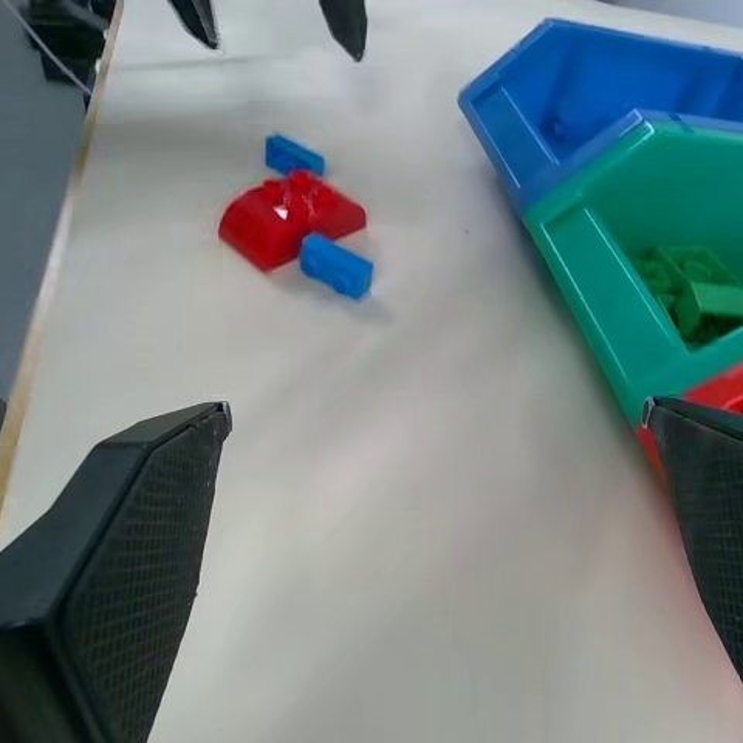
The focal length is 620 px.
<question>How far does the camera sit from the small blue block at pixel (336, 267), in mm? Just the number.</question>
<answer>255</answer>
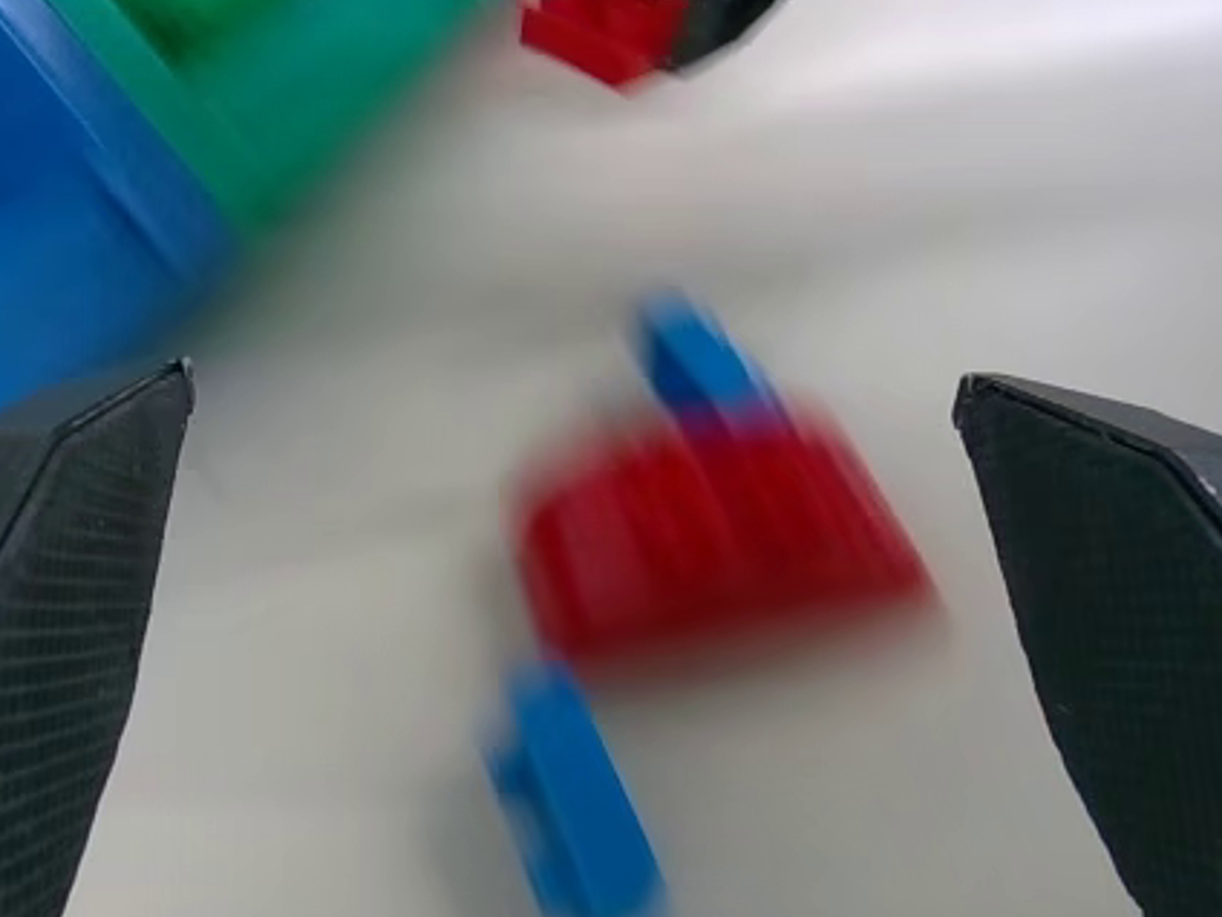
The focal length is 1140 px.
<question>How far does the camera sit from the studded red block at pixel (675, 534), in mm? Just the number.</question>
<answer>180</answer>
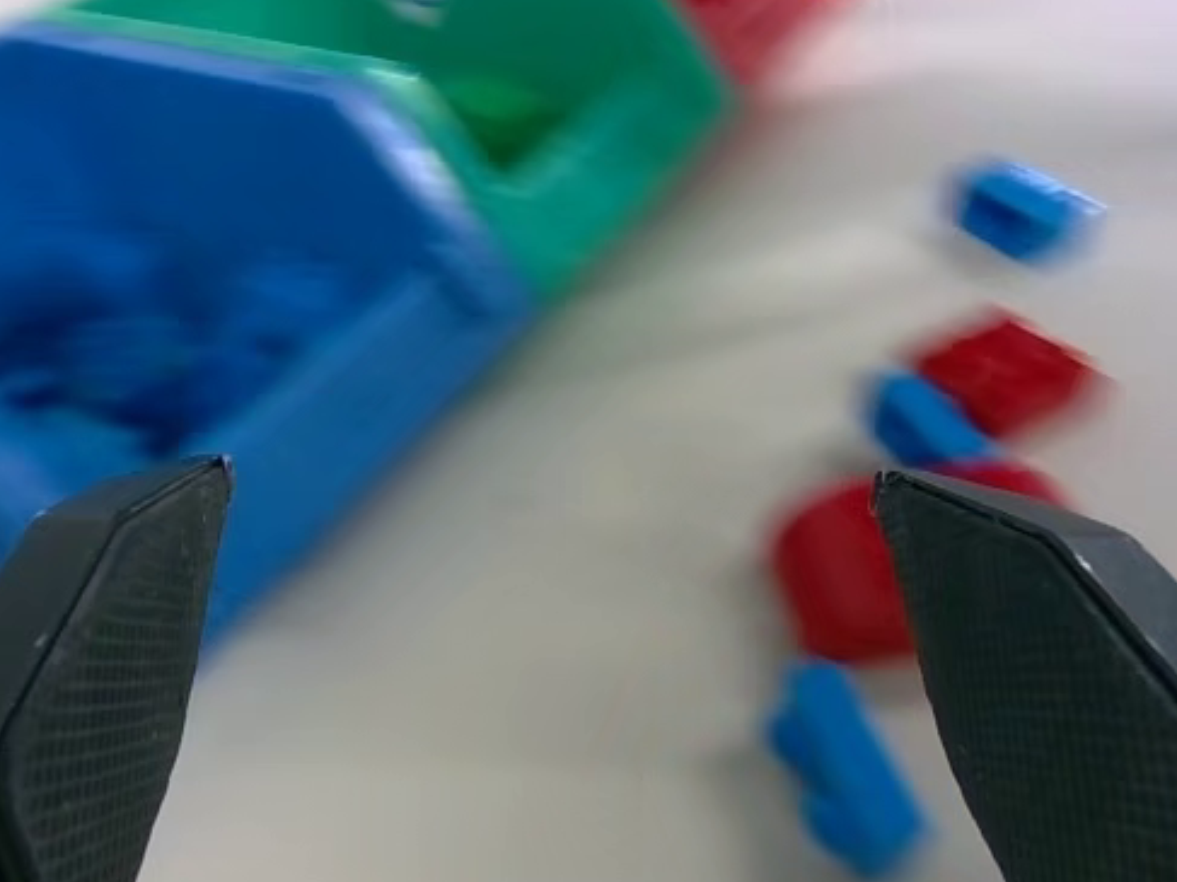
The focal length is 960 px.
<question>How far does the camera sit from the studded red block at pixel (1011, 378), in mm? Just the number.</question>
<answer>221</answer>
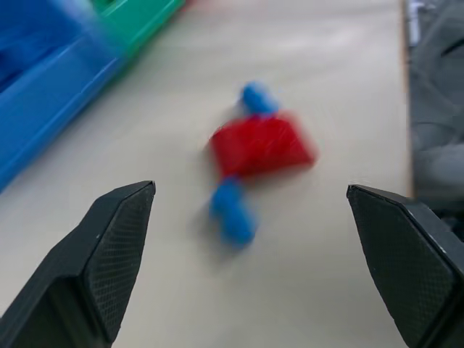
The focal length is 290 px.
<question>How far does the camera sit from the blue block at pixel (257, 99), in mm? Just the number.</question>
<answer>196</answer>
